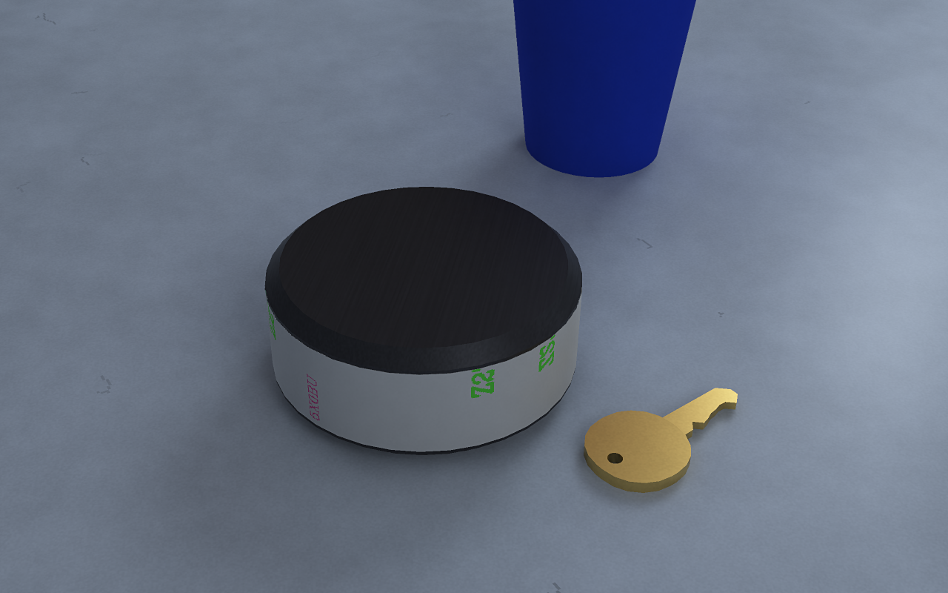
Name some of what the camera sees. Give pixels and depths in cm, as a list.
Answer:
- key (650, 443): 30.9 cm

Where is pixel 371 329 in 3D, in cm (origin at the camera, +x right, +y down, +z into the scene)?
(-2.5, 0.8, 29.4)

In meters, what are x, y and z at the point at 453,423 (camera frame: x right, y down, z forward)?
(-0.005, 0.032, 0.298)

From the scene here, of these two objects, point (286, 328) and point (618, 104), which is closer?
point (286, 328)

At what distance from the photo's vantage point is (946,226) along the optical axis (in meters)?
0.40

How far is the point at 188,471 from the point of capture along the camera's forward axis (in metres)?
0.30

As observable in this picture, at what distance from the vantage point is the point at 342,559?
0.28 m

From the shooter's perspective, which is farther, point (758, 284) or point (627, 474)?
point (758, 284)

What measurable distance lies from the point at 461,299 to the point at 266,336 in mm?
73

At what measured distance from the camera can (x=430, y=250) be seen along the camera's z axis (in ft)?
1.06

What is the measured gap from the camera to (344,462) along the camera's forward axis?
30.6 cm

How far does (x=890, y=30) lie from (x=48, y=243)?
14.72 inches

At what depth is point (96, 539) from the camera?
0.28 meters

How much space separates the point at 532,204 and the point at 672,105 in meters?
0.10

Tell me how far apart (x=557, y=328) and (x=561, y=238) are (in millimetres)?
38

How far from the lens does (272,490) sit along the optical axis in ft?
0.98

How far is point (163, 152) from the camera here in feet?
1.44
